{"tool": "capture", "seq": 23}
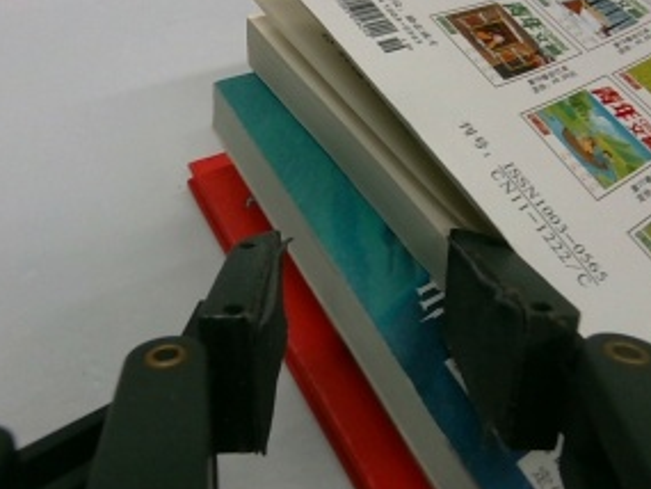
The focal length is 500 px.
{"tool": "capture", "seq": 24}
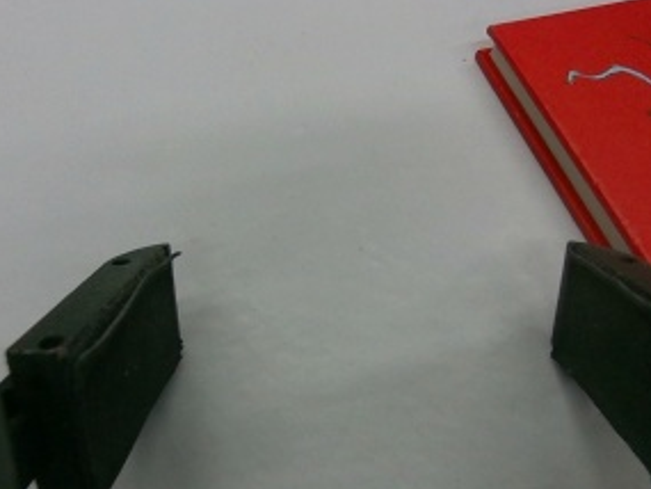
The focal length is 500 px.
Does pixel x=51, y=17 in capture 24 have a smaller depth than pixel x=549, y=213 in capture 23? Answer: No.
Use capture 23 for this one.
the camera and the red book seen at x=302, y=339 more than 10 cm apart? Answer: Yes.
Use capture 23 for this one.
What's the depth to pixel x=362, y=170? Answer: 12.2 cm.
